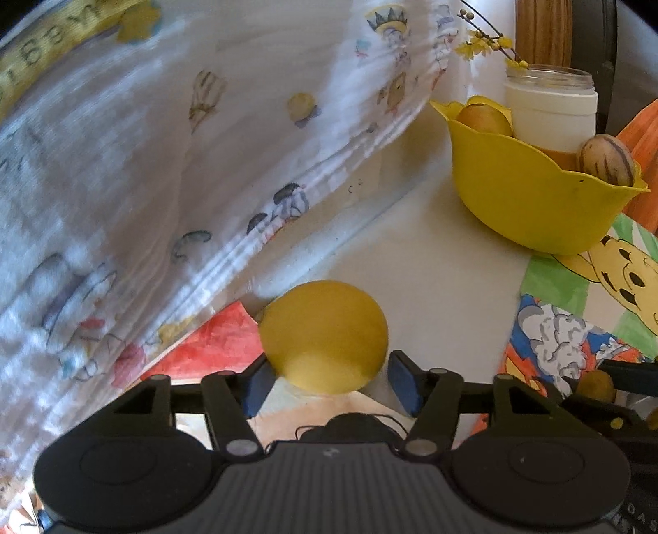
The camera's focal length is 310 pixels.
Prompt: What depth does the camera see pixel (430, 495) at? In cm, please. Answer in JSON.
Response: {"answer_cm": 4.5}

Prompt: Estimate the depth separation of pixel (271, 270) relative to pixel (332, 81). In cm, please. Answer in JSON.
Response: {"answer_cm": 6.4}

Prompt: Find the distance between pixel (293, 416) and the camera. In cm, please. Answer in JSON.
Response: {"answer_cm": 14.3}

